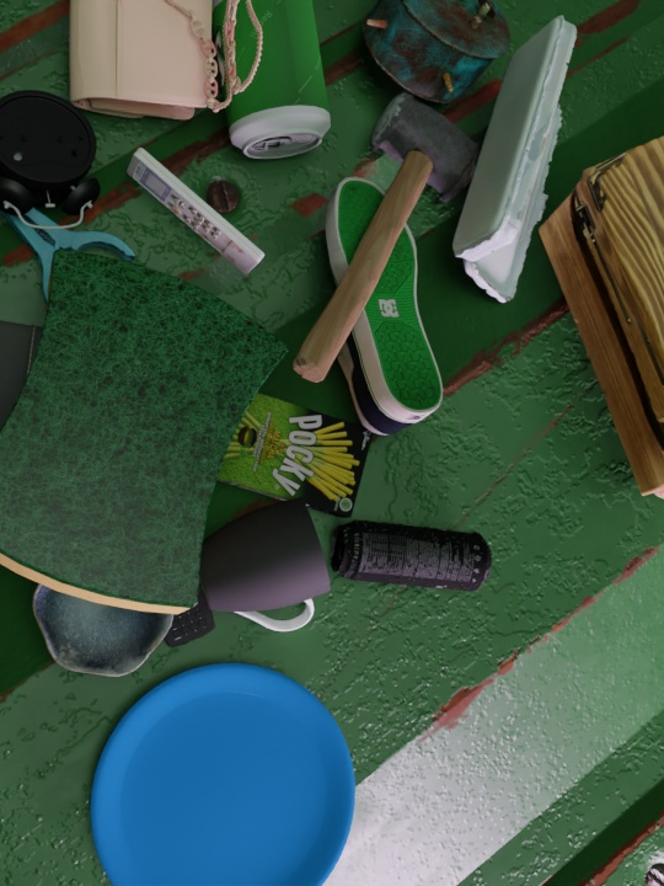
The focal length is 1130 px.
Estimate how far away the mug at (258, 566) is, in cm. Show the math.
Opposite edges: (279, 501), (279, 632)
Physical span across the line of sight ~ 10.9 cm
Apparent span = 632 - 501 = 131 px
Distance = focal length * physical span / apparent span = 1130 * 10.9 / 131 = 94.0 cm
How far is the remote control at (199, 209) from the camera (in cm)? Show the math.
Opposite edges: (131, 157), (257, 266)
Physical span across the line of sight ~ 14.1 cm
Apparent span = sqrt((257 - 131)**2 + (266 - 157)**2) = 167 px
Distance = focal length * physical span / apparent span = 1130 * 14.1 / 167 = 95.4 cm
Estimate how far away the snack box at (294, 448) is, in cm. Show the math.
Opposite edges: (231, 436), (361, 476)
Physical span across the line of sight ~ 11.8 cm
Apparent span = sqrt((361 - 231)**2 + (476 - 436)**2) = 136 px
Distance = focal length * physical span / apparent span = 1130 * 11.8 / 136 = 98.0 cm
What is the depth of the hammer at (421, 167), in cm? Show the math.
Opposite edges: (441, 113), (309, 380)
Physical span across the line of sight ~ 25.0 cm
Apparent span = sqrt((441 - 309)**2 + (380 - 113)**2) = 298 px
Distance = focal length * physical span / apparent span = 1130 * 25.0 / 298 = 94.8 cm
